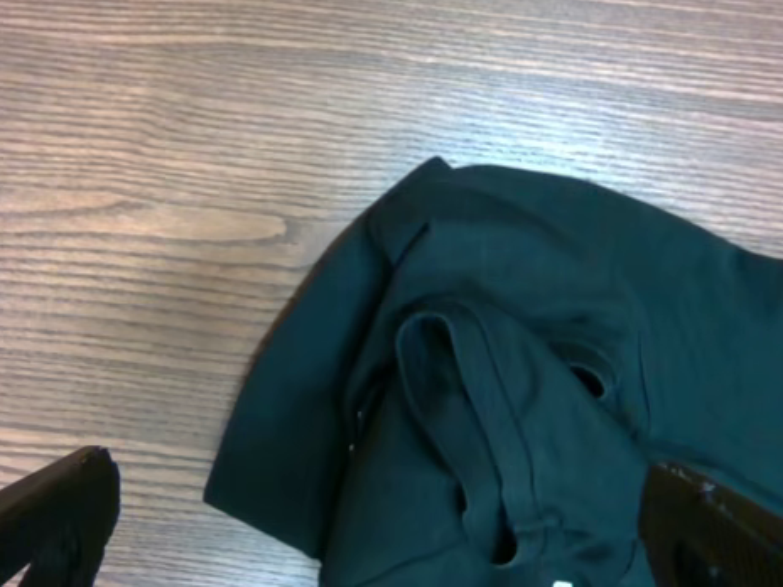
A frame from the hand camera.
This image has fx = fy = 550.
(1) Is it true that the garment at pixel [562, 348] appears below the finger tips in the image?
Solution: No.
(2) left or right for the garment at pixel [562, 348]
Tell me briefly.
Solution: Right.
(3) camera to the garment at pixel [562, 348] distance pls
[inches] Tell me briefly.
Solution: Maybe 10.8 inches.
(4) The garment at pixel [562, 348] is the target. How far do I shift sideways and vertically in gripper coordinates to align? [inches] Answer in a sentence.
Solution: The gripper should go 3.5 inches to the right and 3.0 inches down.
